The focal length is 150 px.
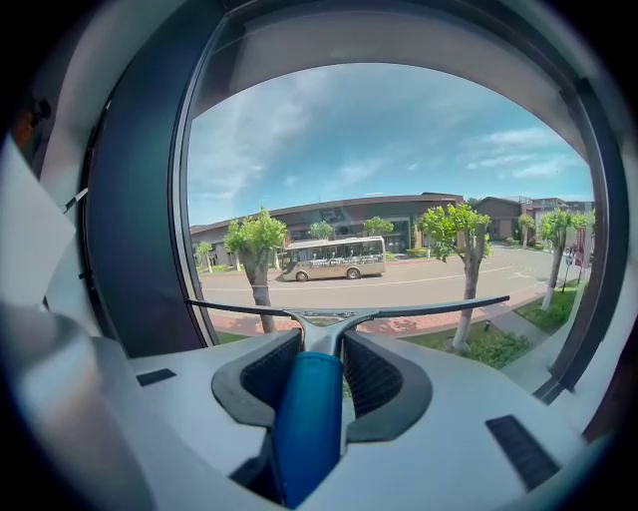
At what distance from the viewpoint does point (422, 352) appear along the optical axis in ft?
0.197

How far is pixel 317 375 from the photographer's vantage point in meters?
0.072

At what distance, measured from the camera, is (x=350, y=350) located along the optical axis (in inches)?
3.46

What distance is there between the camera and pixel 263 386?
0.195 feet

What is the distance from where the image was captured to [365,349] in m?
0.075

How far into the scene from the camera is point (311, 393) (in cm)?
6.5

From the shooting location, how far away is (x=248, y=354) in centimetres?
6.1

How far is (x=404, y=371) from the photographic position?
2.00 inches

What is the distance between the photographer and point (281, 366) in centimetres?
7.3
